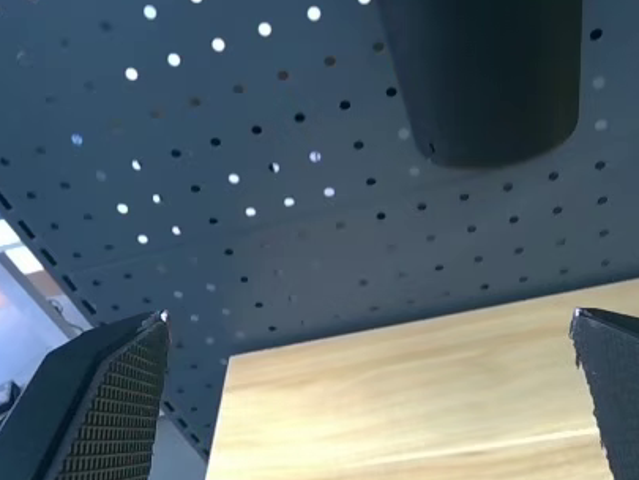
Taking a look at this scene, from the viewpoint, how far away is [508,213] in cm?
34.4

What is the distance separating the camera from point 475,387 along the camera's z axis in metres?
0.34

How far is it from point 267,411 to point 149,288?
0.11m

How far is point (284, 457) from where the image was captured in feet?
1.14

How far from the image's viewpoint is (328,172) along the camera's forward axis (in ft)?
1.09

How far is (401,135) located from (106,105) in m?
0.15

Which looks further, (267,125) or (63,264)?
(63,264)

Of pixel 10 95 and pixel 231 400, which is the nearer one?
pixel 10 95

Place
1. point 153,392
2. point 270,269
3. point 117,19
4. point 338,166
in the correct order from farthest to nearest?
point 270,269
point 338,166
point 117,19
point 153,392

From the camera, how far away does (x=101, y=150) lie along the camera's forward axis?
33.2 centimetres

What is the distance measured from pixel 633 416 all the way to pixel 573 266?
30.3cm

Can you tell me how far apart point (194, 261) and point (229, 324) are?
0.199 feet

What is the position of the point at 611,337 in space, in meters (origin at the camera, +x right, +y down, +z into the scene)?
(0.044, 0.015, 0.092)

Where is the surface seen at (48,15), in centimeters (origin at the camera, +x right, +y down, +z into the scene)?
(-12.2, -10.1, 28.3)

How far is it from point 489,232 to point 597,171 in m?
0.07

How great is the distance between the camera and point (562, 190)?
33.3 centimetres

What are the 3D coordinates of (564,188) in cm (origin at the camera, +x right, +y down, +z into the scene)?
(13.1, -2.7, 33.3)

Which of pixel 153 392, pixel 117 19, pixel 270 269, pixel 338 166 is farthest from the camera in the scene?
pixel 270 269

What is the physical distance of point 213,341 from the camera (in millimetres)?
435

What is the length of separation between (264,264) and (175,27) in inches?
5.89

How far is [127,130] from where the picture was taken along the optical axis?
0.32m

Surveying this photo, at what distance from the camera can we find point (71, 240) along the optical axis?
15.01 inches
